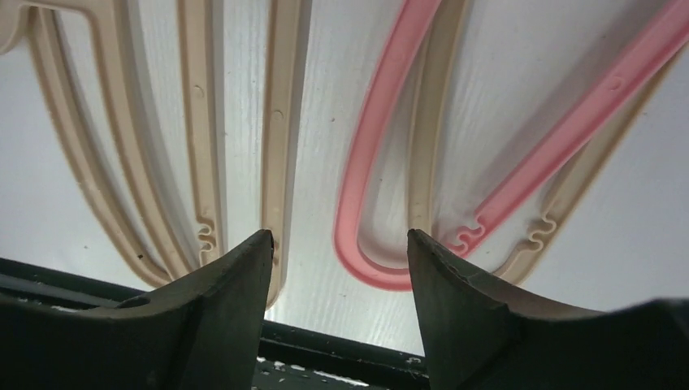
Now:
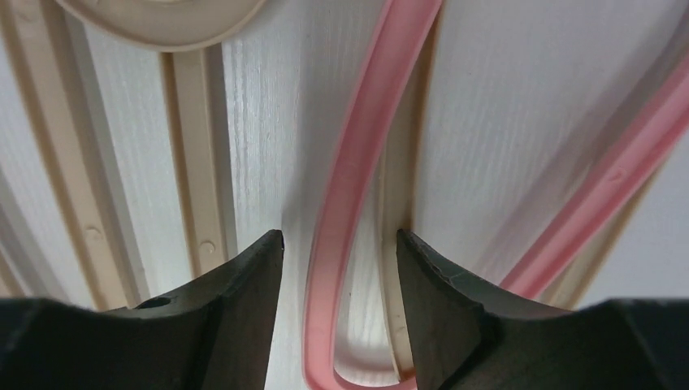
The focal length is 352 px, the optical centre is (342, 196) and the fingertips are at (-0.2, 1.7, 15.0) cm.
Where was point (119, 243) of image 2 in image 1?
[213, 106]
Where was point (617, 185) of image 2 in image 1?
[615, 93]
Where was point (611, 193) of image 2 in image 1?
[608, 102]
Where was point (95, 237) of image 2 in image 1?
[198, 94]
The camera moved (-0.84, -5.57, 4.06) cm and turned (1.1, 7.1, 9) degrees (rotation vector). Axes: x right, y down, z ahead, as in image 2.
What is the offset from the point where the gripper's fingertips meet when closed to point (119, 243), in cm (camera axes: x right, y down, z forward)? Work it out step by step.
In image 1: (213, 106)
Lens distortion: small
Without the rotation = (213, 106) rotated by (-1.1, -7.1, -9) degrees = (149, 134)
Shift in y = 134 - 243 = -109 px
Pixels from centre = 134 - 196 = -62 px
Depth = (focal length × move down - pixels from centre × move ahead) / shift = (352 × (-5.57) - (-62) × 4.06) / (-109) = (-1960.64 - (-251.72)) / (-109) = -1708.92 / (-109) = 15.7 cm
Right of the camera ≈ -10.1 cm
Down from the camera ≈ 2.1 cm
Offset = (right, down, depth) - fingertips = (-10.1, 2.1, 15.7) - (-0.2, 1.7, 15.0) = (-9.9, 0.4, 0.7) cm
Between the fingers? no
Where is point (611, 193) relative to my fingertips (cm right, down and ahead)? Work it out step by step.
In image 1: (608, 102)
Lens distortion: small
Without the rotation = (608, 102) rotated by (-1.1, -7.1, -9) degrees = (529, 82)
Shift in y = 82 - 193 = -111 px
Pixels from centre = 82 - 196 = -114 px
Depth = (focal length × move down - pixels from centre × move ahead) / shift = (352 × (-5.57) - (-114) × 4.06) / (-111) = (-1960.64 - (-462.84)) / (-111) = -1497.8 / (-111) = 13.5 cm
Right of the camera = (x - centre x) × depth / focal length = (611 - 342) × 13.5 / 352 = 10.3 cm
Down from the camera = (y - centre y) × depth / focal length = (193 - 196) × 13.5 / 352 = -0.1 cm
Offset = (right, down, depth) - fingertips = (10.3, -0.1, 13.5) - (-0.2, 1.7, 15.0) = (10.5, -1.8, -1.5) cm
Between the fingers? no
